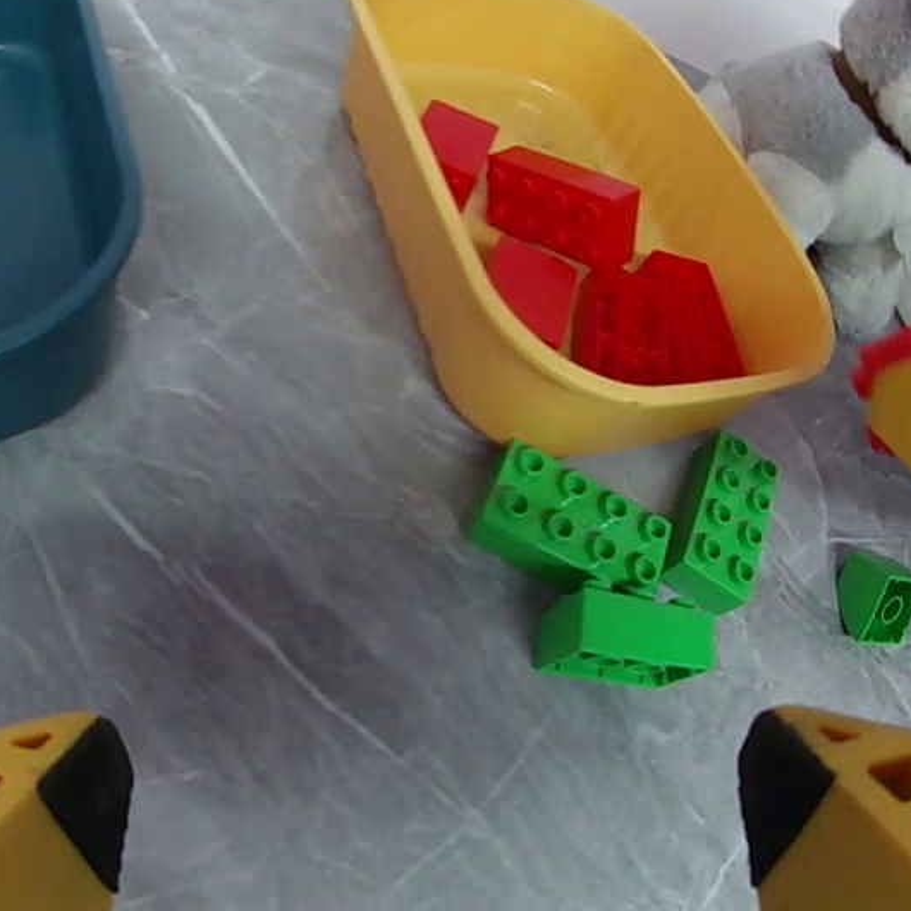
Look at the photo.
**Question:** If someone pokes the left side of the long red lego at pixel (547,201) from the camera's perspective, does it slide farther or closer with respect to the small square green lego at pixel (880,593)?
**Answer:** Closer.

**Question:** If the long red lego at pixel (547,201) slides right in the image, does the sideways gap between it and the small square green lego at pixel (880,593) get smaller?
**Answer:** Yes.

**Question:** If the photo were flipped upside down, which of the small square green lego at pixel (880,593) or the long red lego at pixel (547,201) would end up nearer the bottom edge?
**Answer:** The long red lego.

